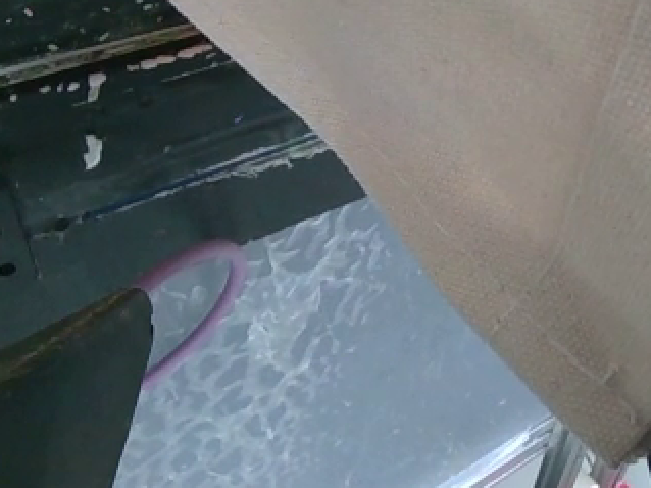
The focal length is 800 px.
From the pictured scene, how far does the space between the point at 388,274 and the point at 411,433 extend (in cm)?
20.6

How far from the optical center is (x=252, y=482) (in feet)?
1.77

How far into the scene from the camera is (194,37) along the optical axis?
0.31 meters

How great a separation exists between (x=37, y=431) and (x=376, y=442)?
0.51m

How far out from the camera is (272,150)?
358 mm

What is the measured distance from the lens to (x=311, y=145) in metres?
0.37

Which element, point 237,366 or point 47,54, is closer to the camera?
point 47,54

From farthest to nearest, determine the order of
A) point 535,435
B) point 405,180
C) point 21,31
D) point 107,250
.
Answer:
point 535,435
point 107,250
point 21,31
point 405,180

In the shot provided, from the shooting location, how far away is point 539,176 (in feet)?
0.32

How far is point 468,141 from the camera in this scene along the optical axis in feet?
0.36

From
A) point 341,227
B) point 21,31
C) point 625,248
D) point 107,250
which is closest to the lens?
point 625,248

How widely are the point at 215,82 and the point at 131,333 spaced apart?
0.632 feet

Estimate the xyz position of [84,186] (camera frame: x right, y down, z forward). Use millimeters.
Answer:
(-92, -23, 320)

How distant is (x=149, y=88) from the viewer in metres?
0.31

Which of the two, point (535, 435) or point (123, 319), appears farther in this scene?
point (535, 435)

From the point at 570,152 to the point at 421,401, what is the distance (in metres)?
0.53

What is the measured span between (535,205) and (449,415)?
0.57 meters

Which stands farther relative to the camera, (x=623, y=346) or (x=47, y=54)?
(x=47, y=54)

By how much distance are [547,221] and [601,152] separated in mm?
18

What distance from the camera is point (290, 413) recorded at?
1.677 ft

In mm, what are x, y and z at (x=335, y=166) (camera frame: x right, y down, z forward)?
(5, -38, 383)

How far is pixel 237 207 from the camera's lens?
367 millimetres

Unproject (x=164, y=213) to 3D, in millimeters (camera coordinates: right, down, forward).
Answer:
(-67, -14, 347)
